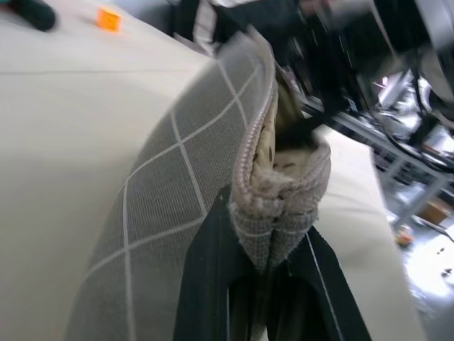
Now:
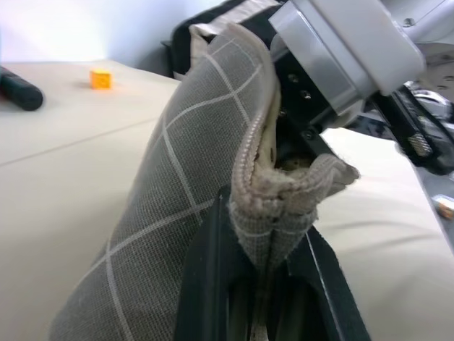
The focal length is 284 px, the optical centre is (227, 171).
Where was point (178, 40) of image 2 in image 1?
[186, 3]
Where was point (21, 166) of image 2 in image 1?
[43, 81]
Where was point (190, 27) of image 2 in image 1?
out of view
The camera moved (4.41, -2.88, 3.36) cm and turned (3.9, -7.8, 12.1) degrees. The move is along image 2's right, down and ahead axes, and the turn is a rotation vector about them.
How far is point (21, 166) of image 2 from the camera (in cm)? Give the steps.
Same point in image 1: (43, 81)
Lens distortion: small
Corrected for the turn = (43, 81) rotated by (-3.9, 7.8, -12.1) degrees = (84, 140)
Shift in x = 84 - 21 = 63 px
Pixels from centre = 84 - 227 = -143 px
Depth = (focal length * move right - pixels from centre * move ahead) / shift = (284 * 4.41 - (-143) * 3.36) / 63 = (1252.44 - (-480.48)) / 63 = 1732.92 / 63 = 27.5 cm
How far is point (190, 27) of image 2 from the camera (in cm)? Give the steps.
Same point in image 1: out of view, so can't triangulate
Depth by eye ≈ 83.2 cm
